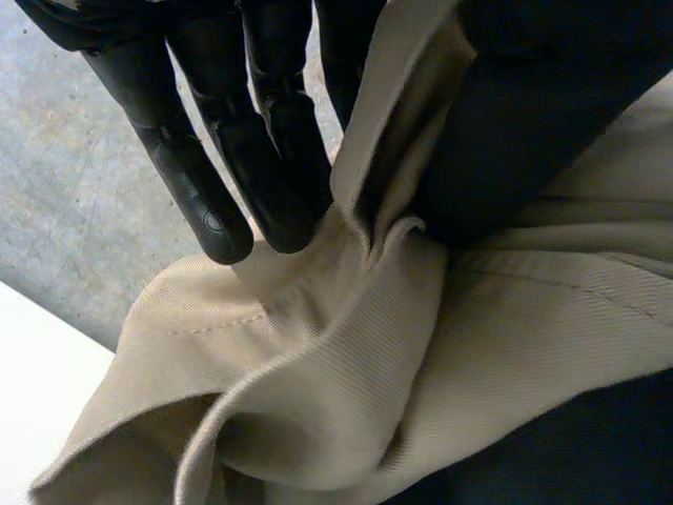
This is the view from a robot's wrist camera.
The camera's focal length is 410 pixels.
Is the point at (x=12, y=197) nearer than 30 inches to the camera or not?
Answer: Yes
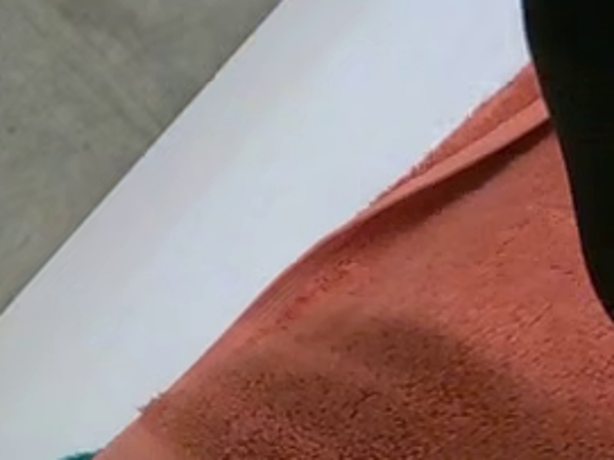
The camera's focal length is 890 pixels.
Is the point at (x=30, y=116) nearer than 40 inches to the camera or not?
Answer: Yes
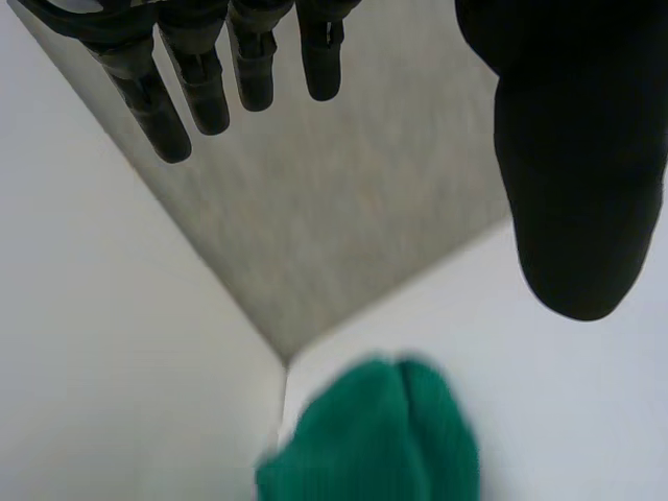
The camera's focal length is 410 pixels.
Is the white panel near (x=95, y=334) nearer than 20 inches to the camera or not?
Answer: Yes
